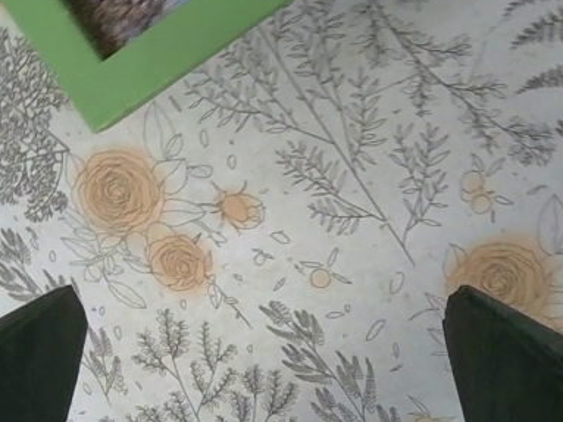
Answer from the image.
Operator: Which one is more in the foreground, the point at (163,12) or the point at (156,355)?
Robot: That would be the point at (163,12).
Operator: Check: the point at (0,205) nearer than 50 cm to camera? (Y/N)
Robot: Y.
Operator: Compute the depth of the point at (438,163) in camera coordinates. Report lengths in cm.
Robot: Approximately 26.7 cm.
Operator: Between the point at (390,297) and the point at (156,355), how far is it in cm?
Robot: 11.5 cm
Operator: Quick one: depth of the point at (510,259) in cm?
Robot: 27.5 cm, roughly.
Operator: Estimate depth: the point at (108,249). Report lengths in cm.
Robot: Looks like 29.3 cm.
